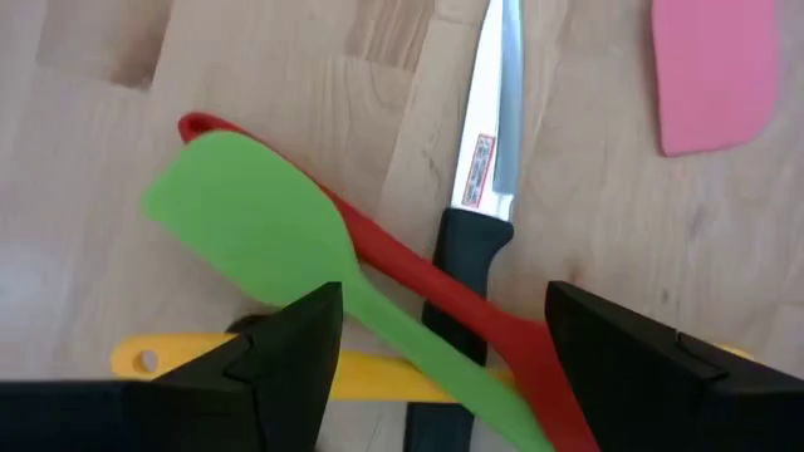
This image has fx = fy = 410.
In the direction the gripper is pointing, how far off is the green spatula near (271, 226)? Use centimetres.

Around 1.8 cm.

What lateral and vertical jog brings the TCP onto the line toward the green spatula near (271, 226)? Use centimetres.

Left by 5.0 cm, up by 1.4 cm.

